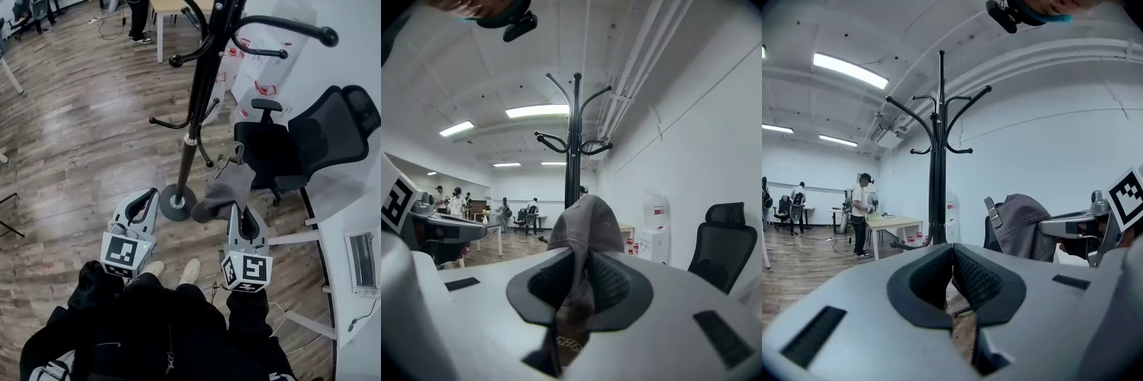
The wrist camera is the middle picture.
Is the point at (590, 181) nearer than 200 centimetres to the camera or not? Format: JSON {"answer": false}
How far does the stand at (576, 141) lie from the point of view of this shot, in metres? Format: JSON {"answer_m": 0.392}
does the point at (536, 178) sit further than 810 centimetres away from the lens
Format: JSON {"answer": false}
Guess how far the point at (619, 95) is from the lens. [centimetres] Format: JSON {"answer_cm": 134.8}
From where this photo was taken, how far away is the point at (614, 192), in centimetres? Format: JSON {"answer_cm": 328.9}
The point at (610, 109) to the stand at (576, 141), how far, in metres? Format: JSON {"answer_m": 1.916}
